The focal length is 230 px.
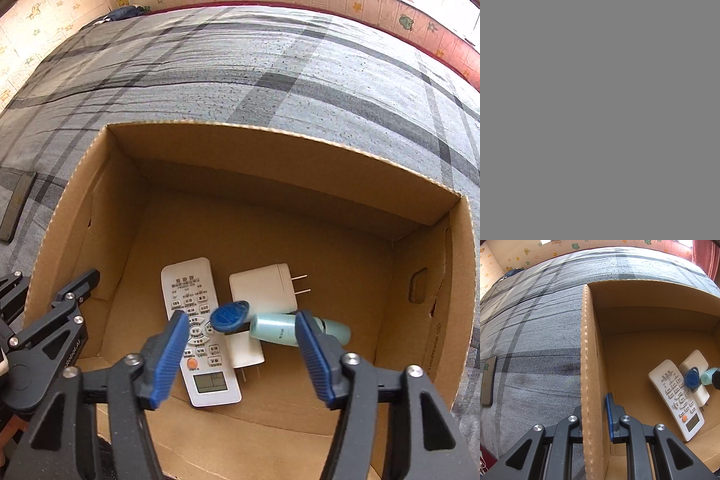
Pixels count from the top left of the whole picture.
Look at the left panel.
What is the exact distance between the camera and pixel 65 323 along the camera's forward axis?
0.369ft

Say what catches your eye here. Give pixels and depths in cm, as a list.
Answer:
- cardboard box (431, 310): 11.6 cm
- pale green bottle (284, 329): 15.9 cm
- white charger (265, 291): 17.9 cm
- remote (197, 324): 18.1 cm
- blue key tag (229, 316): 16.5 cm

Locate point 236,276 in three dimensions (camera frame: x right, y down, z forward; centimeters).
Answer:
(-0.3, 3.0, 18.7)

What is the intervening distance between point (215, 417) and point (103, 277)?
175 millimetres

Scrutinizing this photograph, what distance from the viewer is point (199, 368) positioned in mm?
171

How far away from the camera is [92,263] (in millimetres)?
180

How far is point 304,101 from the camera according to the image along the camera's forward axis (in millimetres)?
284

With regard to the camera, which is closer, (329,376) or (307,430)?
(329,376)

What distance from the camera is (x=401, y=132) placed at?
10.23 inches

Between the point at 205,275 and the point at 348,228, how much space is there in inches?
5.81

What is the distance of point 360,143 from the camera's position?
25.4cm

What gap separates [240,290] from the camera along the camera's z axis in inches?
7.14

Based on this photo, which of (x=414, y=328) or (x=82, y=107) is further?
(x=82, y=107)

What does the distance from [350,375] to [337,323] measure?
0.391ft

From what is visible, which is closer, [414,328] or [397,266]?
[414,328]

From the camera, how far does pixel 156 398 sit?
0.188 feet

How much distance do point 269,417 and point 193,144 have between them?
245 millimetres

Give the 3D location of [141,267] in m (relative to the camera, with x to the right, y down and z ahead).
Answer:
(-0.105, 0.028, 0.225)
